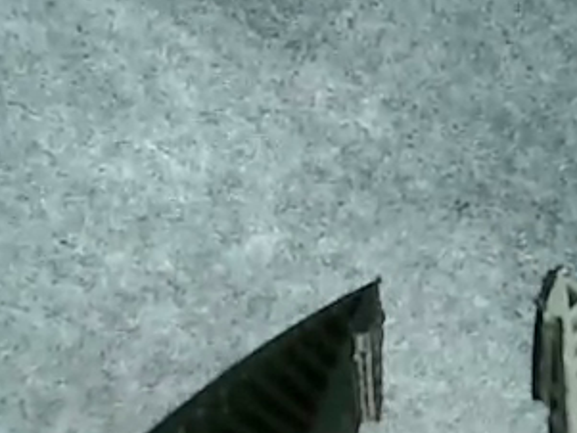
1. What's the camera depth reading for the spot at x=79, y=35? Answer in inches. Answer in a sentence.
In camera coordinates, the spot at x=79, y=35 has a depth of 6.0 inches.
2. What is the depth value of the spot at x=411, y=140? Answer in inches. Answer in a sentence.
Seen from the camera, the spot at x=411, y=140 lies at a depth of 6.0 inches.
3. Check: the spot at x=244, y=236 nearer than 13 inches to camera?
yes
4. I want to know how far the spot at x=441, y=244 is from the camera. Answer in inches. Answer in a sentence.
The distance from the camera to the spot at x=441, y=244 is 6.2 inches.
